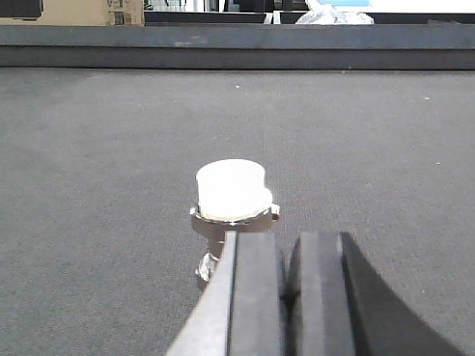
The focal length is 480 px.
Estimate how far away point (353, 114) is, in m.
0.671
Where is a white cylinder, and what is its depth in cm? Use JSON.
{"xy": [233, 194], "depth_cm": 26.5}
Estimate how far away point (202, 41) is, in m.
0.862
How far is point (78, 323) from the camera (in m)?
0.307
